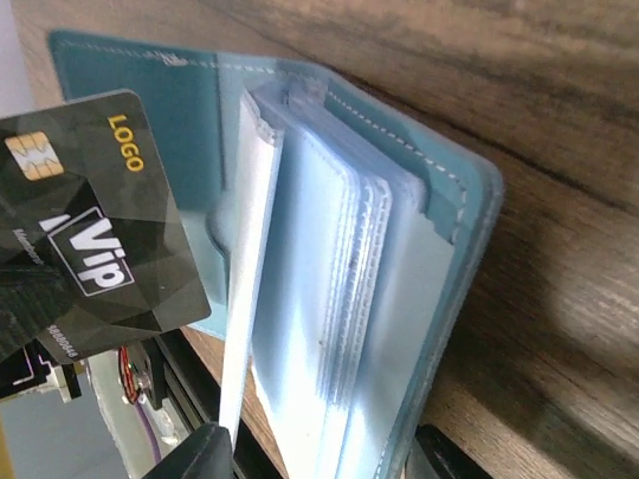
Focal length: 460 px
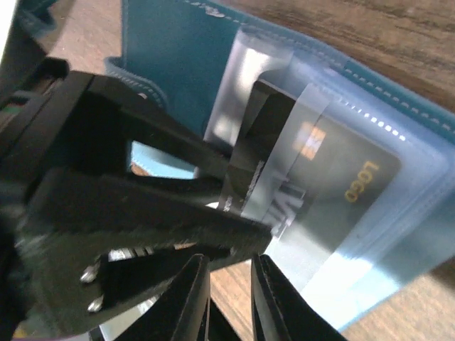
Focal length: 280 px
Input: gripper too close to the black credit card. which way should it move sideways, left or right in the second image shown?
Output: left
